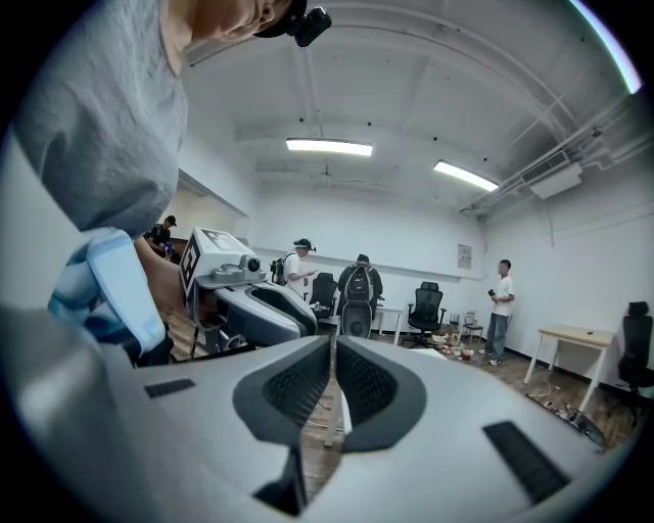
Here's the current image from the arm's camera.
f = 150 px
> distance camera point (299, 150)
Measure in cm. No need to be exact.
256 centimetres.
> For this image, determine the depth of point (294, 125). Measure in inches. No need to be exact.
79 inches.
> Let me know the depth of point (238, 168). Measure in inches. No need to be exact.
97 inches.
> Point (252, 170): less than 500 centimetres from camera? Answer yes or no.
Yes.
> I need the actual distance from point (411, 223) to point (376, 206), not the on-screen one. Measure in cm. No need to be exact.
84 centimetres.
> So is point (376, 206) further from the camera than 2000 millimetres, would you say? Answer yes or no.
Yes.
